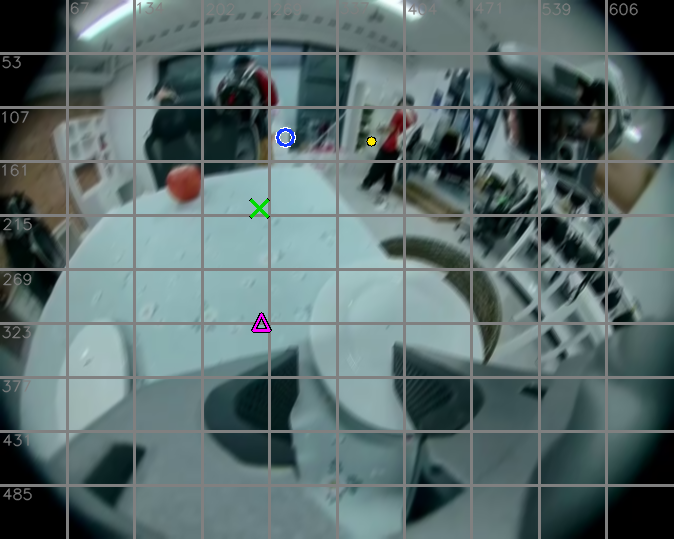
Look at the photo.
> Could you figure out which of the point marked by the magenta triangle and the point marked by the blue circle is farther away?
point marked by the blue circle
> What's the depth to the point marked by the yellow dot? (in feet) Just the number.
8.2
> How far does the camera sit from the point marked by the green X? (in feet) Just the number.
0.8
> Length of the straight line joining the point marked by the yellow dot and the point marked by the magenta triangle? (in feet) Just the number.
11.4
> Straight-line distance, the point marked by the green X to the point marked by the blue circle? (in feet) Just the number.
9.8
